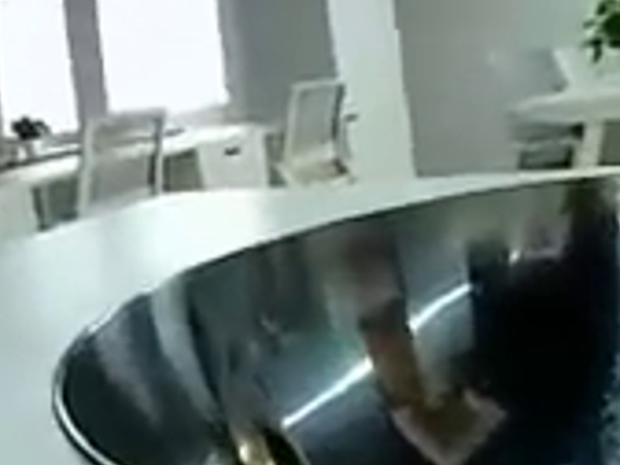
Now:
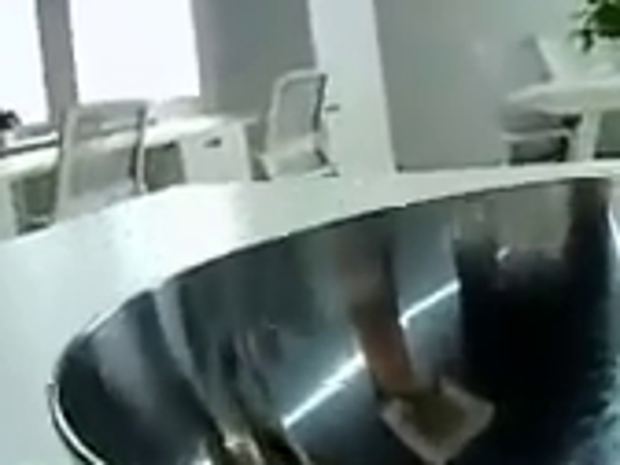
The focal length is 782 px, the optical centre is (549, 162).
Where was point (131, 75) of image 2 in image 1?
[160, 86]
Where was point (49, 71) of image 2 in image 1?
[79, 81]
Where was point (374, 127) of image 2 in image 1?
[394, 136]
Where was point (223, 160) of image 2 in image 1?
[241, 168]
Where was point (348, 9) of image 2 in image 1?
[369, 20]
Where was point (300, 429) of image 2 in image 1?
moved
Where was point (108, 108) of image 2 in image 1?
[131, 118]
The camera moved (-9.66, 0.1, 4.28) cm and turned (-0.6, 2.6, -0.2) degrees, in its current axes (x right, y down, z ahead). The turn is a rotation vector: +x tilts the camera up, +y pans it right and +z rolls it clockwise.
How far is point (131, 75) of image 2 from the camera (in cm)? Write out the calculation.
Match in image 1: (160, 86)
Lens distortion: too large to triangulate
Estimated depth ≈ 502.6 cm
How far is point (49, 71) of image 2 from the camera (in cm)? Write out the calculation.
Match in image 1: (79, 81)
Lens distortion: too large to triangulate
Estimated depth ≈ 513.0 cm
